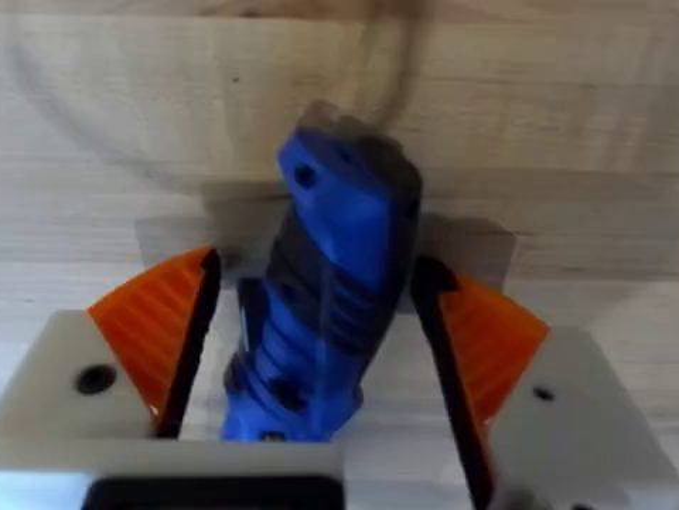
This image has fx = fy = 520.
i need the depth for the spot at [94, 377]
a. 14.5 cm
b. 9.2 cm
a. 14.5 cm

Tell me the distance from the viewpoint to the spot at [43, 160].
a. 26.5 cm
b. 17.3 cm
b. 17.3 cm

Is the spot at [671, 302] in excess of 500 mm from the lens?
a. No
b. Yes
a. No

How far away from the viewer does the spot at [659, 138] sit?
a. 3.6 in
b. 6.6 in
b. 6.6 in

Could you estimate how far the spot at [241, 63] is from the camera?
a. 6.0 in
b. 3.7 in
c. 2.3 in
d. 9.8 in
a. 6.0 in

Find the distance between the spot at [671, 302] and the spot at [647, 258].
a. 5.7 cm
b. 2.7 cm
b. 2.7 cm

